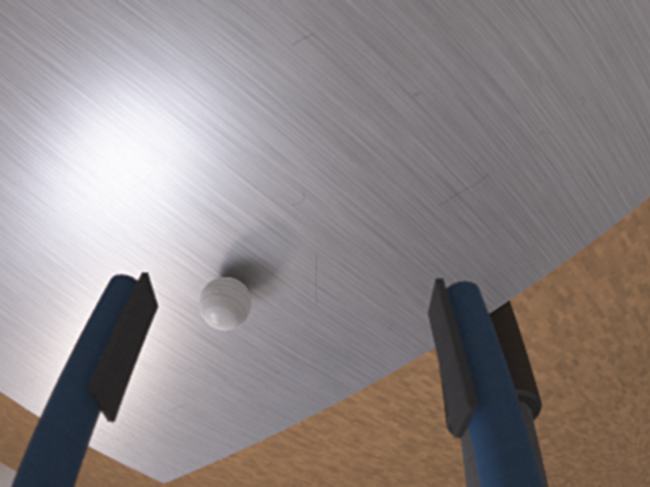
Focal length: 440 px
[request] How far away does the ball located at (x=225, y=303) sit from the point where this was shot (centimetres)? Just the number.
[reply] 26.6
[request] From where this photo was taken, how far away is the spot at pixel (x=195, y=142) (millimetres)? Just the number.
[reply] 235
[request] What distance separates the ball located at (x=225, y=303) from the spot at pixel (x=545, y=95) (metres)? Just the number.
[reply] 0.223
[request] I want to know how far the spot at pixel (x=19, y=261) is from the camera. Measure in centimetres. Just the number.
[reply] 30.4
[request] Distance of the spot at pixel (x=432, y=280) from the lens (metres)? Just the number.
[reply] 0.282
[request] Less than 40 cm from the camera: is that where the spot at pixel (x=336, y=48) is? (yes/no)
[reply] yes
